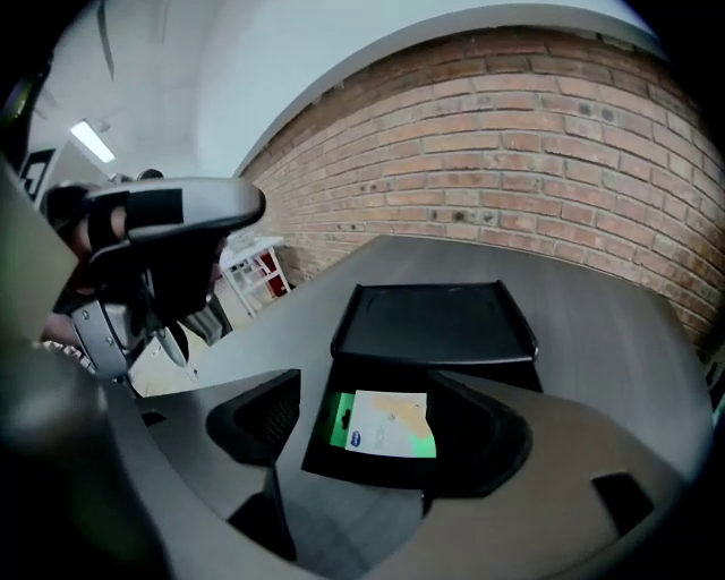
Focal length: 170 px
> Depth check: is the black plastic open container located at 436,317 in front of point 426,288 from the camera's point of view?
Yes
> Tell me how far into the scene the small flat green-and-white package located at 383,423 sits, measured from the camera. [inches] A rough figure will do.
6 inches
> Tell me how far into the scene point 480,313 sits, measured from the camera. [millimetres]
189 millimetres
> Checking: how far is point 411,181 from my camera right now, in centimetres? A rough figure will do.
54 centimetres
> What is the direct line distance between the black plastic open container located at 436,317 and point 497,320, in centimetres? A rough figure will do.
8 centimetres
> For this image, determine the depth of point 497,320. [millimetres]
174 millimetres
